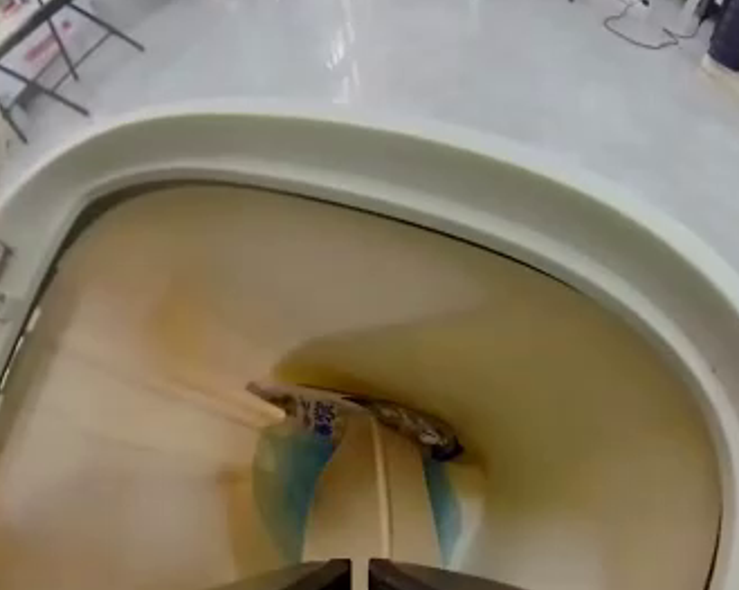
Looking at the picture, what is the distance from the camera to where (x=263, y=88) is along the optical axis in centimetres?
85.0

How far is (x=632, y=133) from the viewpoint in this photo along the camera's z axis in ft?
2.20

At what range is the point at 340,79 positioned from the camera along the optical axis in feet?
2.70

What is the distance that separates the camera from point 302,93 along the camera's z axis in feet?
2.66

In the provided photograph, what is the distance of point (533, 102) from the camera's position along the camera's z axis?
725 mm

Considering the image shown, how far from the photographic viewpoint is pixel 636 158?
0.63m

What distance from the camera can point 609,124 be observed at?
0.68 m
